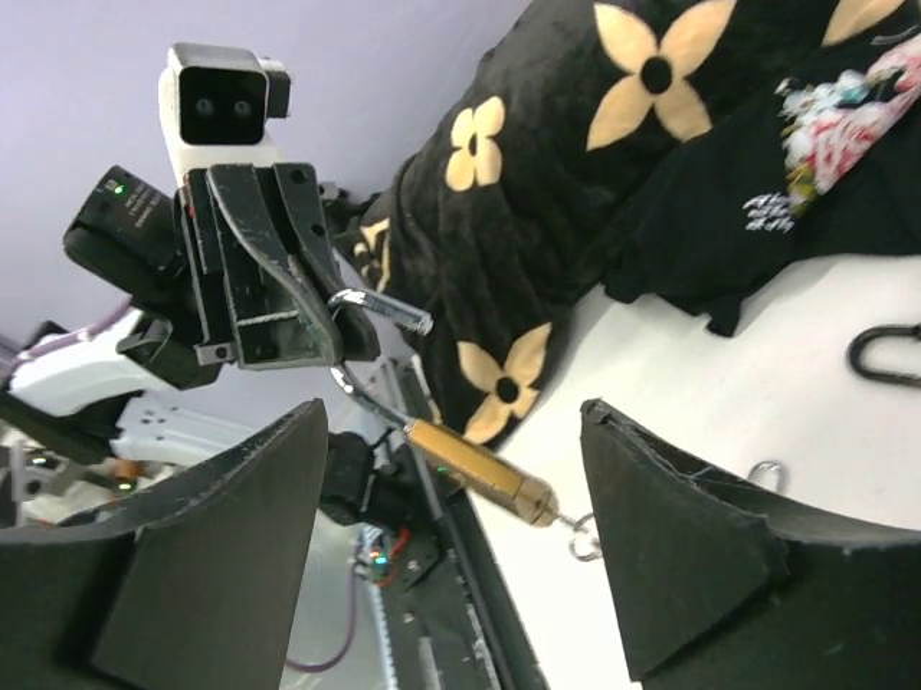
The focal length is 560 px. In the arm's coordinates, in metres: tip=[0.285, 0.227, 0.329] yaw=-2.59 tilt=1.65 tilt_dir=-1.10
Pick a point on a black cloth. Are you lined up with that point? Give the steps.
Black cloth: pixel (717, 230)
Spot straight below the gripper: (870, 664)
Offset right in the image ≈ 0.054 m (measured in the arm's xy plane; from this camera angle, the point appears left of the landing spot)
Offset up in the image ≈ 0.286 m
Image right, in the arm's axes = (cos(yaw), sin(yaw)) = (cos(-2.59), sin(-2.59)) = (-0.852, -0.524)
Image up, in the arm's axes = (-sin(yaw), cos(yaw)) = (0.524, -0.852)
Move = offset right × image right + offset up × image up = 0.054 × (-0.852, -0.524) + 0.286 × (0.524, -0.852) = (0.104, -0.272) m
Goal = tip + move = (0.285, 0.227) + (0.104, -0.272) = (0.389, -0.045) m
Length of the move = √(0.104² + (-0.272)²) = 0.291 m
Lined up (within 0.02 m)? 0.291 ≥ 0.02, so no
